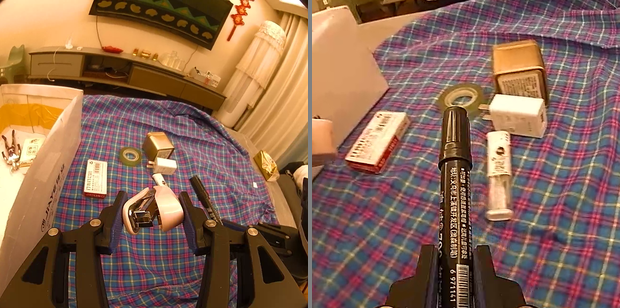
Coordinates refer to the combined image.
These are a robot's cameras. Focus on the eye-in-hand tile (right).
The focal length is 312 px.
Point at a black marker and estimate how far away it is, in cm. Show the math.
Position in the image: (454, 216)
Edge pixels: (438, 253), (473, 252)
Size in the image = sqrt((473 - 438)**2 + (253 - 252)**2) = 35 px
True size ~ 1.3 cm
Distance from the camera = focal length * true size / size in the image = 312 * 1.3 / 35 = 11.6 cm
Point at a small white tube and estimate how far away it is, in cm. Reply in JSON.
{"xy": [499, 175], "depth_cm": 23.4}
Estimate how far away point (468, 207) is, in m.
0.129
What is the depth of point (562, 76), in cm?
29.6
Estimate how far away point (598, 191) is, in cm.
20.6
